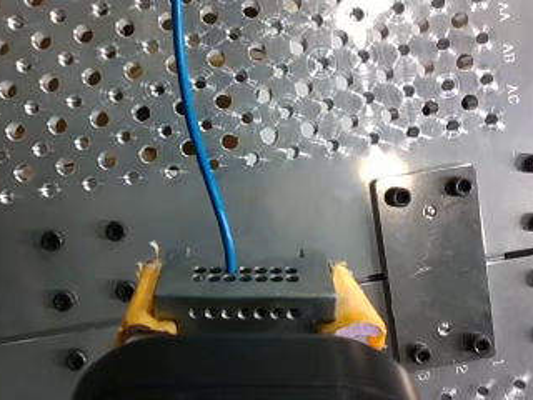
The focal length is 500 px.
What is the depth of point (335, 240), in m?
0.254
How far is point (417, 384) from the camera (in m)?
0.262
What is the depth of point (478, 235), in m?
0.252
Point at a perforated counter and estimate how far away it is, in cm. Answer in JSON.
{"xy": [7, 100], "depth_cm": 23.9}
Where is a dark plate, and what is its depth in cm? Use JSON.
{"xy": [432, 257], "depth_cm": 25.2}
